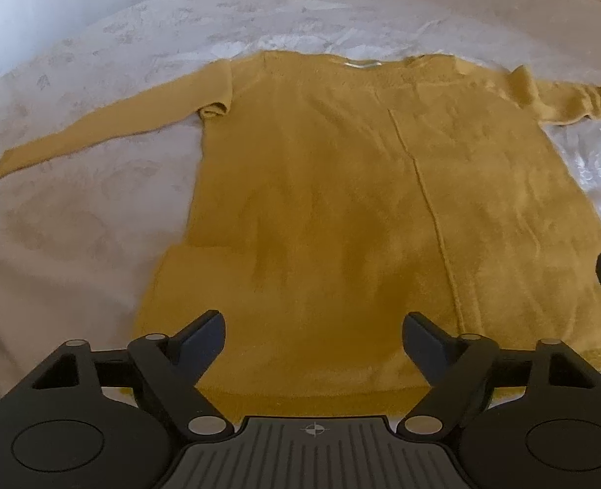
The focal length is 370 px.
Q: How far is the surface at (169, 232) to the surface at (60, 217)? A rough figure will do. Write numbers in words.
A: twelve centimetres
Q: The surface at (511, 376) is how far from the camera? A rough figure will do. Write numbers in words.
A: eight centimetres
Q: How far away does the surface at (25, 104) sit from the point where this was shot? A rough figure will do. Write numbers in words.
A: forty-three centimetres
